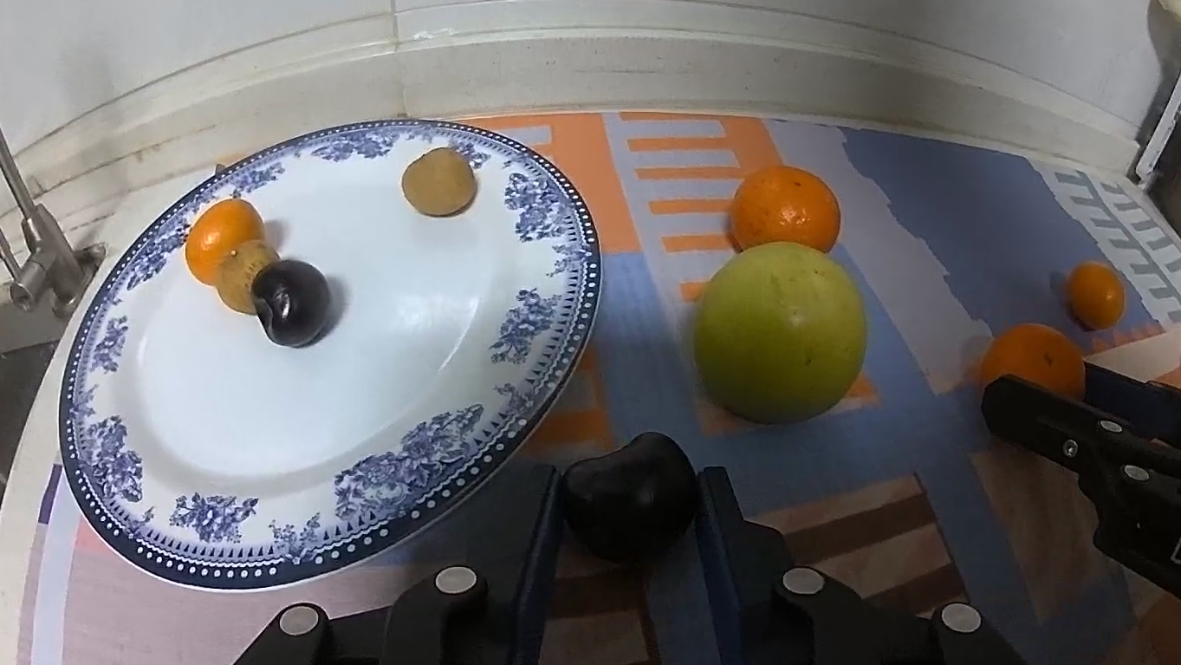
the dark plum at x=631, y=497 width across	1.1 inches.
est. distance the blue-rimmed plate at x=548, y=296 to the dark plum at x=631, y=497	2.9 inches.
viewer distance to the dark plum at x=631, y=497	4.2 inches.
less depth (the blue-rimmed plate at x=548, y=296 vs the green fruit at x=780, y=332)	The green fruit.
